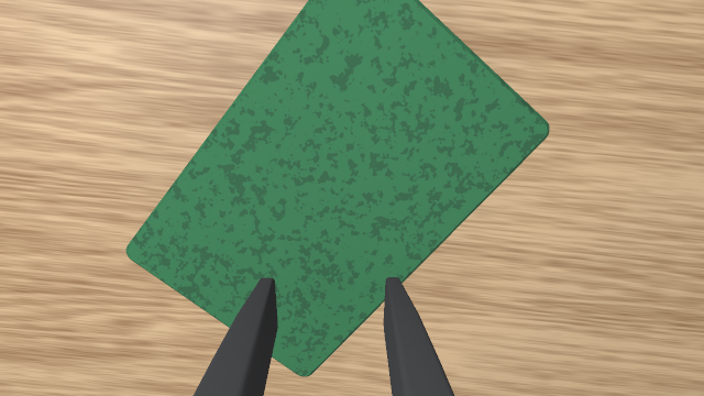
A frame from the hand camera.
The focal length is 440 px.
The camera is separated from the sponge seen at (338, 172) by 11.8 cm.
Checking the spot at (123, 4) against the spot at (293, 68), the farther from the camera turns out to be the spot at (123, 4).
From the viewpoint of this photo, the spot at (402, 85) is 11.0 cm away.
